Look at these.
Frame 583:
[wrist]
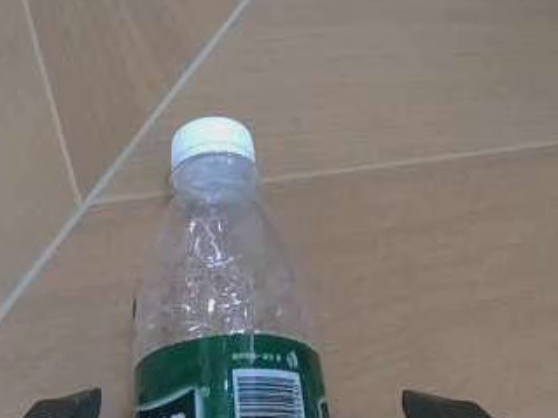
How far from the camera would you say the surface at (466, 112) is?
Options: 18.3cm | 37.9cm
37.9cm
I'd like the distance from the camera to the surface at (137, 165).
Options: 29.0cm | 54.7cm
29.0cm
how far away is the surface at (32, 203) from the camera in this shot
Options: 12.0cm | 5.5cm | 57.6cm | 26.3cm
26.3cm
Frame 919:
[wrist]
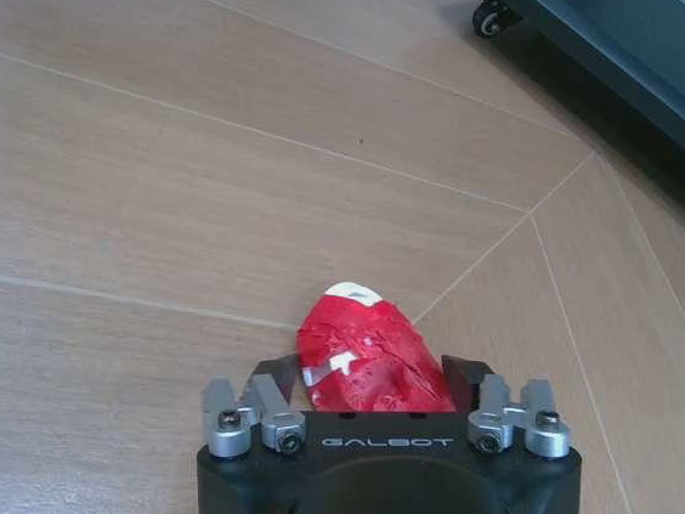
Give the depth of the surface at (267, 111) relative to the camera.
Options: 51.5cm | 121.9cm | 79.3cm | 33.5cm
33.5cm
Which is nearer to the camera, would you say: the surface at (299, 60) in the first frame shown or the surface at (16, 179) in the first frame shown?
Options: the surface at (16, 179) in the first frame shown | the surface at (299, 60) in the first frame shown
the surface at (16, 179) in the first frame shown
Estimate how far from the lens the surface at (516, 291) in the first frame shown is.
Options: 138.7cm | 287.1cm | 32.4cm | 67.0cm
32.4cm
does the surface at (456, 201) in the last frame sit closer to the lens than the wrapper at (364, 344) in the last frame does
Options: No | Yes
No
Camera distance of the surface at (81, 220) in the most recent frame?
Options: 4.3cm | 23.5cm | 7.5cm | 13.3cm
23.5cm
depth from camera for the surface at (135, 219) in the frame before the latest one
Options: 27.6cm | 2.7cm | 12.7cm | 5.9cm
27.6cm
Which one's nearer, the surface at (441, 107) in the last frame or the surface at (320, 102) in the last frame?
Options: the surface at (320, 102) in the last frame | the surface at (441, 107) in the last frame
the surface at (320, 102) in the last frame
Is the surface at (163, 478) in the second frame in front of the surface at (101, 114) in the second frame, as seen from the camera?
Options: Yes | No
Yes
